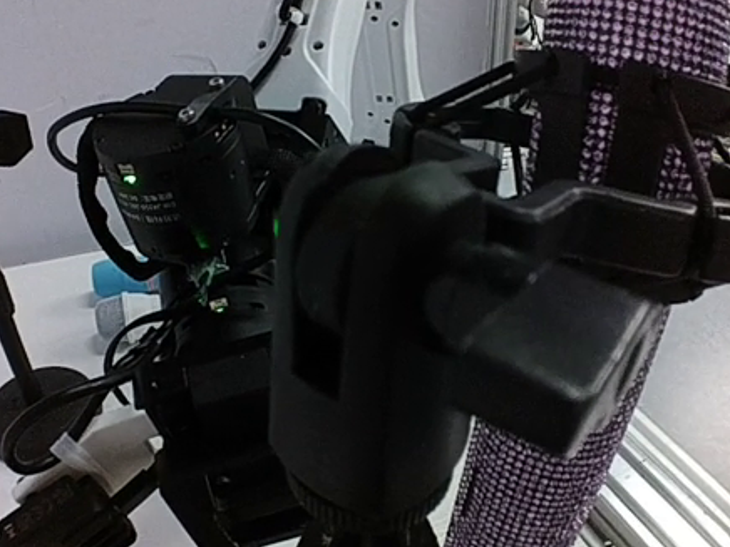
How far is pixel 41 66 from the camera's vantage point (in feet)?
1.915

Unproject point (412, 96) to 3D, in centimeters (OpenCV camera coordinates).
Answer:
(4.4, -16.2, 50.3)

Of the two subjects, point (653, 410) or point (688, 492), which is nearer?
point (688, 492)

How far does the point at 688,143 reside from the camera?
83mm

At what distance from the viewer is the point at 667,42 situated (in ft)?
0.280

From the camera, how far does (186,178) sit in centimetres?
18.5

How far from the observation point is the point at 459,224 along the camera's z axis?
0.056m

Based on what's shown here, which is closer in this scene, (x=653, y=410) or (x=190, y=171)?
(x=190, y=171)

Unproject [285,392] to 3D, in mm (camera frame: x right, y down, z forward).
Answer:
(-9, 14, 65)

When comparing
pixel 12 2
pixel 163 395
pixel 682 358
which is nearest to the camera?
pixel 163 395

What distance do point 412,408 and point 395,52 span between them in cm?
45.9

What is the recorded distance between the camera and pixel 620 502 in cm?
35.8

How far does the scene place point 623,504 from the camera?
0.357 metres

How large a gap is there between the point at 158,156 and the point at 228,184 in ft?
0.095

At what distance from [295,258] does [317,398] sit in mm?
16

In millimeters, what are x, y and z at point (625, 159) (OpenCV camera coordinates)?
(45, -19, 91)

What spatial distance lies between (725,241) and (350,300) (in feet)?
0.201

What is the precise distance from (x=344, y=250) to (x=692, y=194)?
0.065 meters

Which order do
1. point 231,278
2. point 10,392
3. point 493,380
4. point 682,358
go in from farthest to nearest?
point 682,358 > point 10,392 > point 231,278 > point 493,380

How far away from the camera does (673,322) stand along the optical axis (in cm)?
54.7

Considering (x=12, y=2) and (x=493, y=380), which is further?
(x=12, y=2)

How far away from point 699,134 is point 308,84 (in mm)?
232

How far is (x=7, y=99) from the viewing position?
58.3 cm
